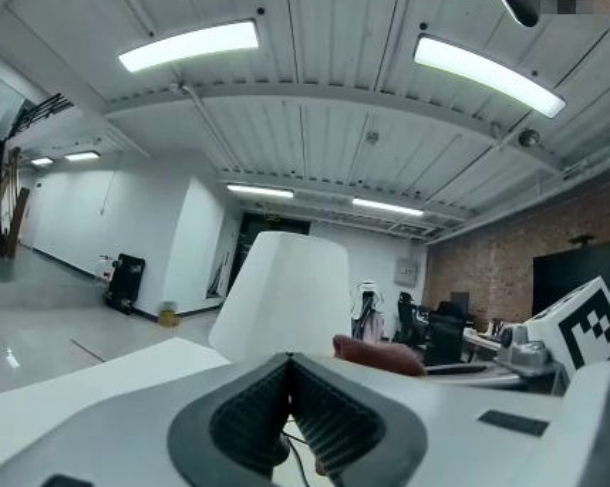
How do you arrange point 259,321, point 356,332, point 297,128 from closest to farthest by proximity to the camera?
point 259,321
point 356,332
point 297,128

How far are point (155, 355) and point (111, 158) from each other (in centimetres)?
475.8

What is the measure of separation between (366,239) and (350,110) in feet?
10.128

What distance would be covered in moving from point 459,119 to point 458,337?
239.8cm

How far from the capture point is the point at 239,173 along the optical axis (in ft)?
12.496

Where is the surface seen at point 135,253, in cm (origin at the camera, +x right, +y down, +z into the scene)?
(-268.6, 14.2, 280.9)

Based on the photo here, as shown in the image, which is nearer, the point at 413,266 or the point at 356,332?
the point at 356,332

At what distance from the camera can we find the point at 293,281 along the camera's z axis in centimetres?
24.5

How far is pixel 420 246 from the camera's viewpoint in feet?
15.349

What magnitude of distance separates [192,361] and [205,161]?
142.91 inches

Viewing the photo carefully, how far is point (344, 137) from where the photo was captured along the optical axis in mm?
2540

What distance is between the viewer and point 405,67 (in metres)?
1.455

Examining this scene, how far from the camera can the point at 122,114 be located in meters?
1.971

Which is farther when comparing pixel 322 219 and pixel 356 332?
pixel 322 219

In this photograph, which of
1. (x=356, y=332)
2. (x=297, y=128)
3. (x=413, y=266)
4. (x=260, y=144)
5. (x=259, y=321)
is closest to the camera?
(x=259, y=321)

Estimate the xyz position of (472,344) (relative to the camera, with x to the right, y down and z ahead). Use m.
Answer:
(2.197, 1.272, 2.255)

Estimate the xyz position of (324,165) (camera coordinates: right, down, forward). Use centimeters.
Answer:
(32.2, -122.7, 326.1)

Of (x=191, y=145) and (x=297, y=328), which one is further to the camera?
(x=191, y=145)

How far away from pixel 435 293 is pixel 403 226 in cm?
161.7

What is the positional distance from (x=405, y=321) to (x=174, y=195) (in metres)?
4.296

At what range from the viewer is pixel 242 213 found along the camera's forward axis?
5172 mm

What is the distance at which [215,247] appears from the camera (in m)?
4.249

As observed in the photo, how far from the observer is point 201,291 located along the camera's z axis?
12.708 feet
